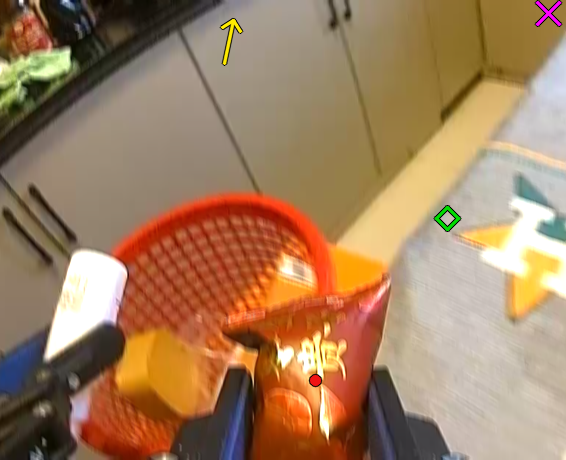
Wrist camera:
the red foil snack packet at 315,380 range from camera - 0.10 metres
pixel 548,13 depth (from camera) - 1.22 metres
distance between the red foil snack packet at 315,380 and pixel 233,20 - 0.83 metres
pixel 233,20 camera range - 0.80 metres
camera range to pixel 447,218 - 0.26 metres
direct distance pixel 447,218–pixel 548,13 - 1.45 metres
